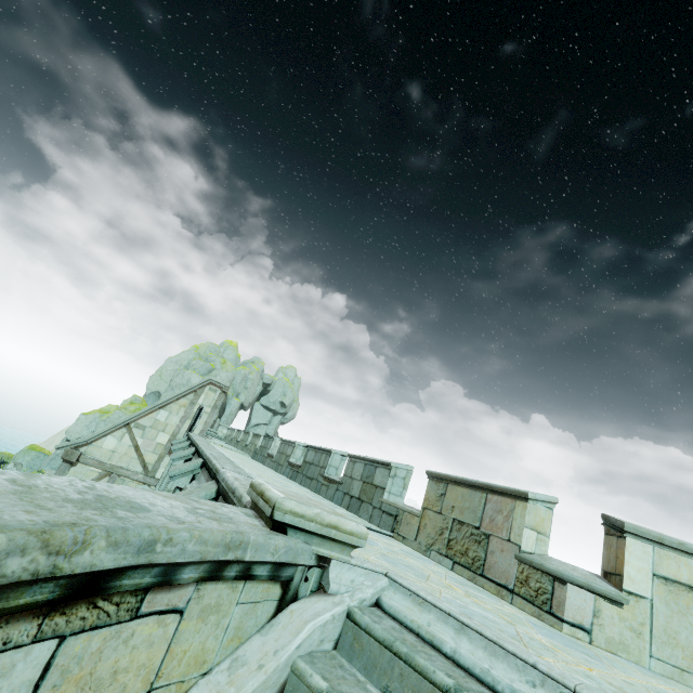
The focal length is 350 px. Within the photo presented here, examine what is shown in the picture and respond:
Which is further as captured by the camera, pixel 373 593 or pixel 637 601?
pixel 637 601

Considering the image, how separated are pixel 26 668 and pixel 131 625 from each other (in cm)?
49

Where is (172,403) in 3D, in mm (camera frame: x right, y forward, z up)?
(-9741, 19422, -3186)

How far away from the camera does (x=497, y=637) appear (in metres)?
2.37

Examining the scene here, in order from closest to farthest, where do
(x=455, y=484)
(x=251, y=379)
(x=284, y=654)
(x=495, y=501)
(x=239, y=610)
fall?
(x=284, y=654), (x=239, y=610), (x=495, y=501), (x=455, y=484), (x=251, y=379)

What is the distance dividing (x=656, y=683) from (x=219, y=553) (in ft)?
14.4

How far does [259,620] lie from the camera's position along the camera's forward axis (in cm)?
266

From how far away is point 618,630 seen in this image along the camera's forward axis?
13.2 ft

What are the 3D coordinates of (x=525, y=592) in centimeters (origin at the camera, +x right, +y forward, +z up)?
(235, 454, -323)

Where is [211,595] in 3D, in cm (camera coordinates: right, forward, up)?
(-89, 229, -164)

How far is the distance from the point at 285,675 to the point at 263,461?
640 inches

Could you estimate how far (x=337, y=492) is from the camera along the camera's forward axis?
9859mm

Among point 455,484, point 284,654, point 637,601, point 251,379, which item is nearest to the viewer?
point 284,654

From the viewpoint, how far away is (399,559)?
4750 millimetres

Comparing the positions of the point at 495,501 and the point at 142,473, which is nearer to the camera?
the point at 495,501

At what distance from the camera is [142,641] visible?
1.95 meters

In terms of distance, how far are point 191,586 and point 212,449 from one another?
8.83m

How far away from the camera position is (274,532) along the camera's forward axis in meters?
2.76

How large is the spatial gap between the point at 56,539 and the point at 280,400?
174 feet

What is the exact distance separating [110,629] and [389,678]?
1764mm

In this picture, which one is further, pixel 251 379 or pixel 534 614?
pixel 251 379

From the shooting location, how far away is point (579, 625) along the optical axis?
4.05 m

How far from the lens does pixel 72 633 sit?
5.19 feet
